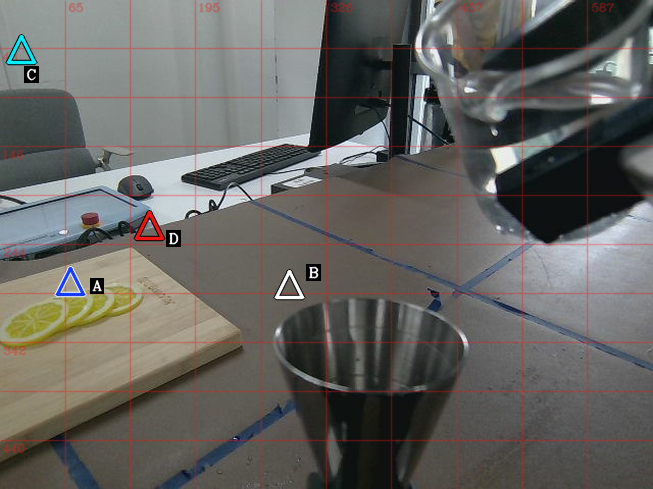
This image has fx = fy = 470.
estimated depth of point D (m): 0.96
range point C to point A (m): 2.13
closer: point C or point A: point A
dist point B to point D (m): 0.53
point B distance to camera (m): 0.54
